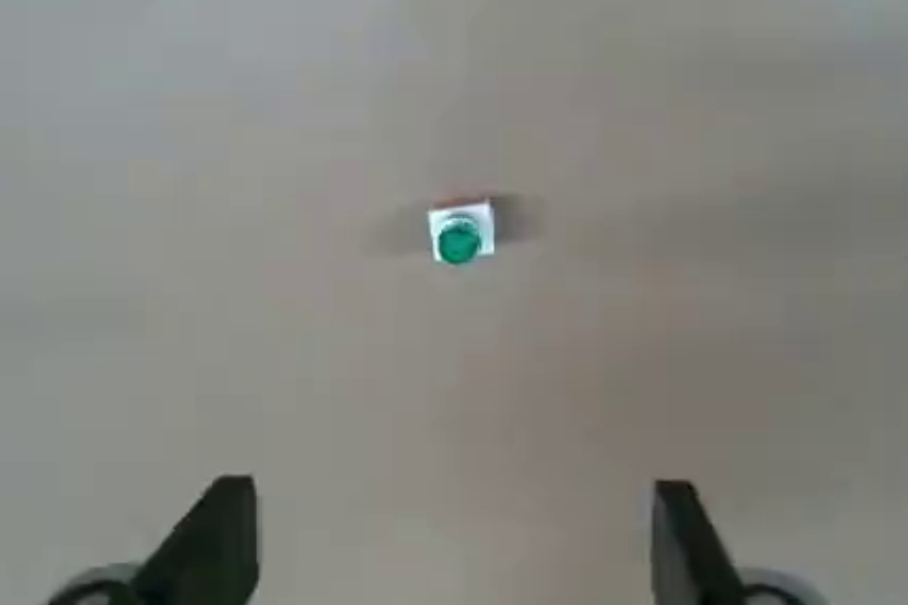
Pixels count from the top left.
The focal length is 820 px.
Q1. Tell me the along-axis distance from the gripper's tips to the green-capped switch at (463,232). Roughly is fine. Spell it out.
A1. thirty-one centimetres

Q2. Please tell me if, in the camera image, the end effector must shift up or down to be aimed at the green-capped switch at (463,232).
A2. up

